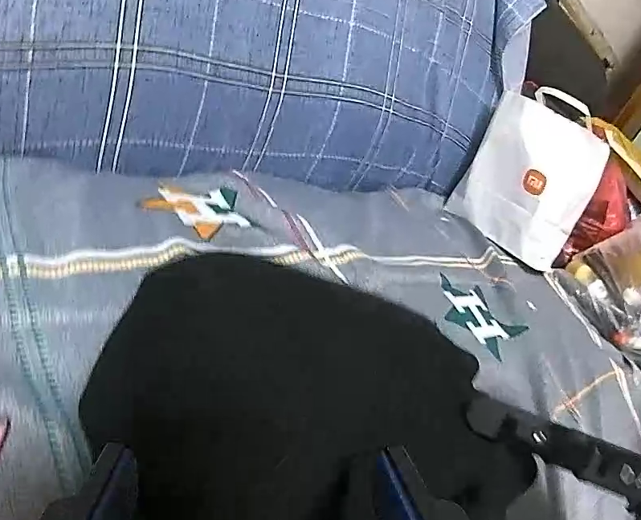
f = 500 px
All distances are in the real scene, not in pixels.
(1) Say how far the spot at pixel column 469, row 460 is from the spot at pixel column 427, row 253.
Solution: About 32.8cm
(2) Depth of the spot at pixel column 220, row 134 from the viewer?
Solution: About 46.7cm
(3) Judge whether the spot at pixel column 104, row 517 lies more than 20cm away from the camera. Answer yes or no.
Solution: No
